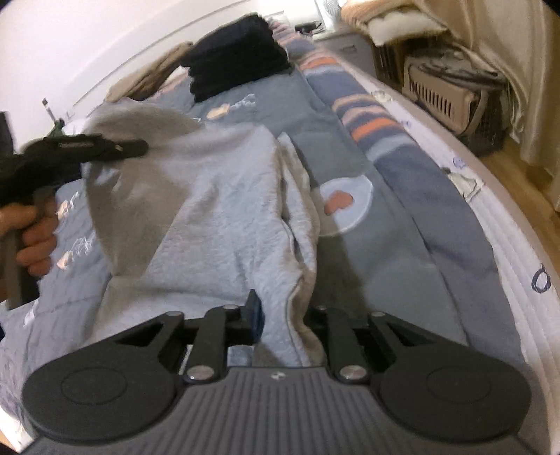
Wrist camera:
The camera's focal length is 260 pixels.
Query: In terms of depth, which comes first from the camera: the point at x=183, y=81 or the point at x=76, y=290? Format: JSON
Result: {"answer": "point at x=76, y=290"}
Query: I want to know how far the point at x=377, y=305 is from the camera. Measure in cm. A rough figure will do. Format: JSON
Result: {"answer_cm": 14}
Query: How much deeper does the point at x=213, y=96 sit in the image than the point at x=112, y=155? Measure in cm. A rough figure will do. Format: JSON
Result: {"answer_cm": 39}
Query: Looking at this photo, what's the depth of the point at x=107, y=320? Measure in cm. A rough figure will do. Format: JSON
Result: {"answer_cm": 20}
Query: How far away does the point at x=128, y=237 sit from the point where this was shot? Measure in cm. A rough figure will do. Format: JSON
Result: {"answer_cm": 21}
